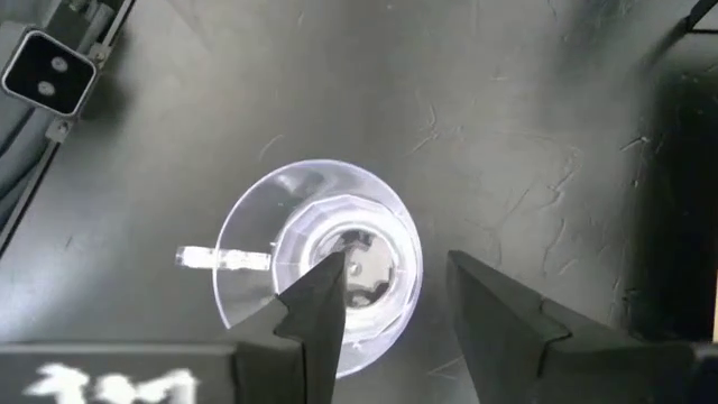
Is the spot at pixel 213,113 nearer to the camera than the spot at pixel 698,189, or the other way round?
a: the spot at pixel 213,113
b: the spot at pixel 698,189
b
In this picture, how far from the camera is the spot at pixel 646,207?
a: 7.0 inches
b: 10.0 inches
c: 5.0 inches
a
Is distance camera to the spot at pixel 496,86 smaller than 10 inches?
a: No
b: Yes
b
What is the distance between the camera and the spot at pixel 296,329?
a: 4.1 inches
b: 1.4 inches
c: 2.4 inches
c
